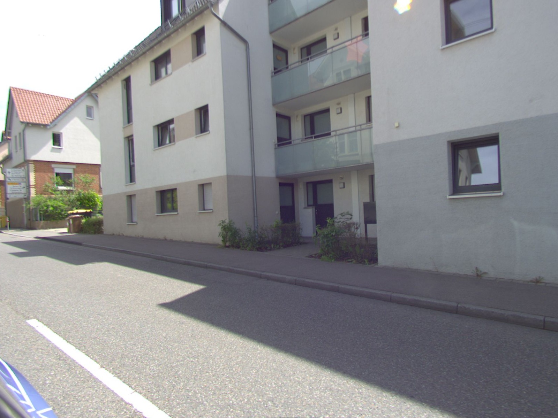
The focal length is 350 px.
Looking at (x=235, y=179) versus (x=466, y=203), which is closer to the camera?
(x=466, y=203)

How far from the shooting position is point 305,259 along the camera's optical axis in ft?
28.8

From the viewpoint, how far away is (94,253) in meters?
12.4

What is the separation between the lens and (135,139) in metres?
16.8

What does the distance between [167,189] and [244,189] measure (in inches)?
173

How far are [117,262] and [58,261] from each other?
1.87 m

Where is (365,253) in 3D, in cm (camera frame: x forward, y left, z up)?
(815, -205, -102)

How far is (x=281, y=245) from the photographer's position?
11207 millimetres

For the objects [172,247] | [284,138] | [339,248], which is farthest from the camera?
[284,138]

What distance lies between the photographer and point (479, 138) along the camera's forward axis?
6496 mm

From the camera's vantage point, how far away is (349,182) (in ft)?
43.3

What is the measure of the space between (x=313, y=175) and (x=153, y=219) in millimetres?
7504

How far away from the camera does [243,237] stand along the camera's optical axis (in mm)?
11597

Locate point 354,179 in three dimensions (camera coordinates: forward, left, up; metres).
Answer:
(12.99, -2.87, 1.09)

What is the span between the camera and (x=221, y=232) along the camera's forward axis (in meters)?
12.3

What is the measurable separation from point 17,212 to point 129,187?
20243 millimetres

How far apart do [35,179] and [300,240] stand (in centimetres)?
2629

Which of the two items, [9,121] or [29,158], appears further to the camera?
[9,121]

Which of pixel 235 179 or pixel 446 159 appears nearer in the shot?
pixel 446 159

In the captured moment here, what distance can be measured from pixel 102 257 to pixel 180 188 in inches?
164

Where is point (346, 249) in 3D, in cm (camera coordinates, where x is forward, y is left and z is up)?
(950, -186, -108)

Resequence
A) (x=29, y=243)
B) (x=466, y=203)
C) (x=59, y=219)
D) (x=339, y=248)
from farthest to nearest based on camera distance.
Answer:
1. (x=59, y=219)
2. (x=29, y=243)
3. (x=339, y=248)
4. (x=466, y=203)

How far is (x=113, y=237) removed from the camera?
57.0 feet
